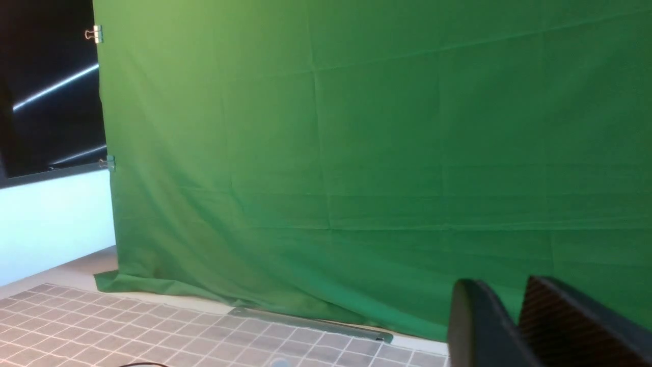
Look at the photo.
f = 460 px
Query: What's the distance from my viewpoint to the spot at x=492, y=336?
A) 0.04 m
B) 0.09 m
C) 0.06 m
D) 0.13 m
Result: B
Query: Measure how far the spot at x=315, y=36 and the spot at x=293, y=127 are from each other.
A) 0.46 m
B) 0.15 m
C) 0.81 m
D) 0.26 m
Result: B
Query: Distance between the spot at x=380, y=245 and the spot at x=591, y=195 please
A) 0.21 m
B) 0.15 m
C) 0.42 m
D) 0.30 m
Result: D
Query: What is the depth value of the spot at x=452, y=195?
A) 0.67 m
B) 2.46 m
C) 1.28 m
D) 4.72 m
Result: A
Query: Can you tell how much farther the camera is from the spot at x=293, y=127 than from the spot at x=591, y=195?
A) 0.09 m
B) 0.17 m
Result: B
